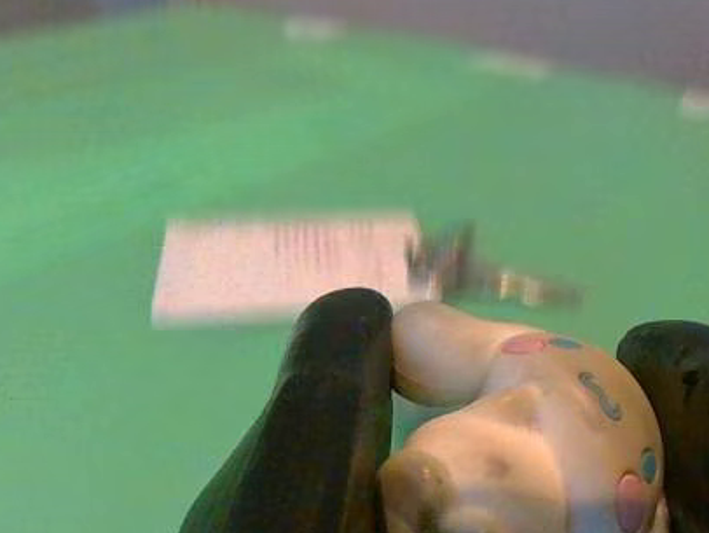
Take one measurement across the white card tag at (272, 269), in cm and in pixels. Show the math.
True span: about 7.2 cm
Edges: (158, 273), (407, 265)
Span in the image = sqrt((407 - 158)^2 + (273 - 265)^2) = 249 px
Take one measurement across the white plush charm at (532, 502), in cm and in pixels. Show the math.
True span: about 3.1 cm
Edges: (385, 502), (662, 502)
Span in the image = 662 - 385 = 277 px
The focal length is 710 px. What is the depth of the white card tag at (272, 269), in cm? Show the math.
Depth = focal length * true span / span in the image = 710 * 7.2 / 249 = 20.5 cm
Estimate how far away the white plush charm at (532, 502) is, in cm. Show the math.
Depth = focal length * true span / span in the image = 710 * 3.1 / 277 = 7.9 cm
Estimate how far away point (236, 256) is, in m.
0.213
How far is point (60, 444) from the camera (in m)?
0.144
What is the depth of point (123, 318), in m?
0.183
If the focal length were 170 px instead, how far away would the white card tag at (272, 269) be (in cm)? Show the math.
Depth = focal length * true span / span in the image = 170 * 7.2 / 249 = 4.9 cm
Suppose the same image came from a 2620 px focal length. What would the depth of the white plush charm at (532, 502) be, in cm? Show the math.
Depth = focal length * true span / span in the image = 2620 * 3.1 / 277 = 29.3 cm
